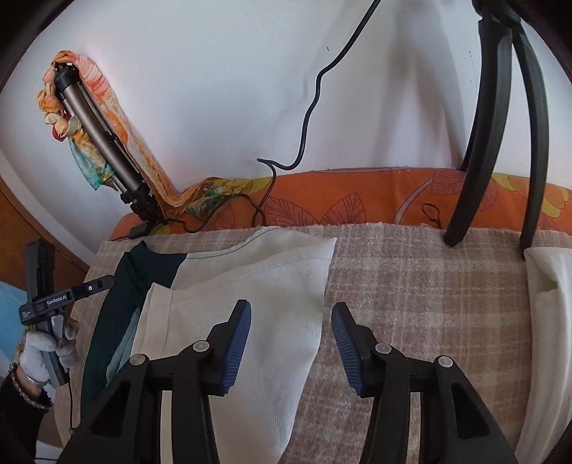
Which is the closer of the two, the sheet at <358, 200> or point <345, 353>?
Point <345, 353>.

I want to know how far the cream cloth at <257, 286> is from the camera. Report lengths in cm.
15.6 centimetres.

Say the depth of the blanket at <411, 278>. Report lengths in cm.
12.8 centimetres.

